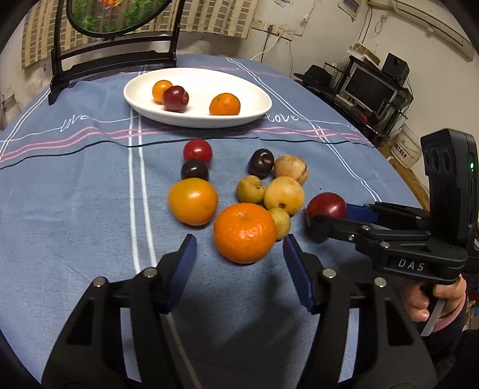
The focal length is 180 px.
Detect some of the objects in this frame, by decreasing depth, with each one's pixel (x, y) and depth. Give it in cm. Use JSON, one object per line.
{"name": "black computer monitor", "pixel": [369, 92], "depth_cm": 101.8}
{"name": "white oval plate", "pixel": [201, 85], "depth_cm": 33.2}
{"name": "orange tomato", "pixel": [159, 88], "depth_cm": 23.2}
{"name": "orange tomato", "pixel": [223, 104], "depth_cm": 22.2}
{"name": "yellow round fruit", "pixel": [293, 166], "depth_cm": 17.9}
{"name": "red cherry tomato", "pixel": [199, 149], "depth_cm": 17.7}
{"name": "yellow round fruit", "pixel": [250, 188], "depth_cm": 16.2}
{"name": "yellow round fruit", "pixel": [285, 192], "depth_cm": 15.9}
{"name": "yellow round fruit", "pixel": [281, 219], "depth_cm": 14.7}
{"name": "red cherry tomato", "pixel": [330, 204], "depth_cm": 14.6}
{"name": "orange tomato", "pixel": [193, 201], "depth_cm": 13.0}
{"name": "orange tomato", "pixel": [244, 233], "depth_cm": 11.6}

